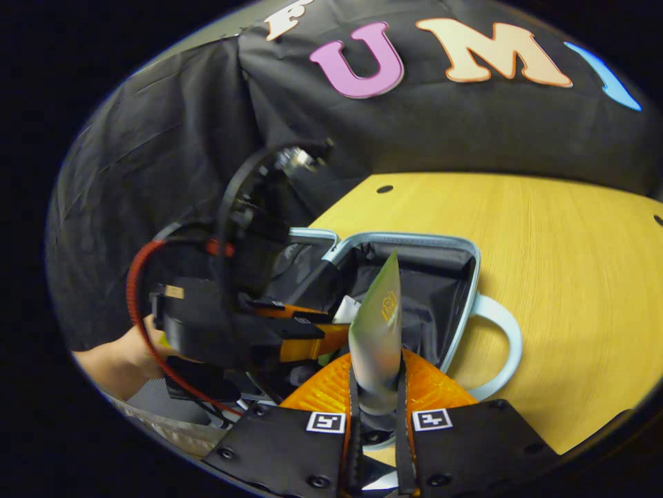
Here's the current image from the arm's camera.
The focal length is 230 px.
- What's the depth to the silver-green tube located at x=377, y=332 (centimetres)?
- Roughly 8.9 cm from the viewpoint.
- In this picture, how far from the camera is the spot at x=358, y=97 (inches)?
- Close to 21.0 in.
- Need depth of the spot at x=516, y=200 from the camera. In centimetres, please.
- It's roughly 38.2 cm from the lens.
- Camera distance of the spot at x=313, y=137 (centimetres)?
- Roughly 73.4 cm from the viewpoint.
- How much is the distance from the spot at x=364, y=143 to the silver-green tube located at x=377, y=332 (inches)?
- Approximately 28.4 in.
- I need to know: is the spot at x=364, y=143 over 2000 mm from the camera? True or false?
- false
